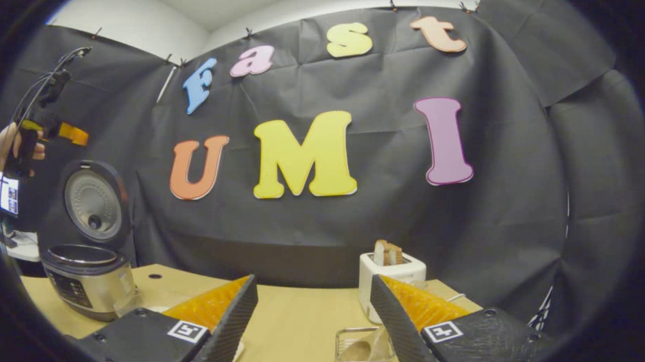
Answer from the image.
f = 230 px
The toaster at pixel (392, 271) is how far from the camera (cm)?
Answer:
44.7 centimeters
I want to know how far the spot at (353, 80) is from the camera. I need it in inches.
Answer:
30.6 inches
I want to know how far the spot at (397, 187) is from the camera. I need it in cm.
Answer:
67.3 centimeters
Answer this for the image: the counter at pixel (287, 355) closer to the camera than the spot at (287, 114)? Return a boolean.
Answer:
True
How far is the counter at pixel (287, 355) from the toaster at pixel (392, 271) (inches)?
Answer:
11.7 inches
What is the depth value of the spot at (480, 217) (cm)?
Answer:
59.0 centimeters
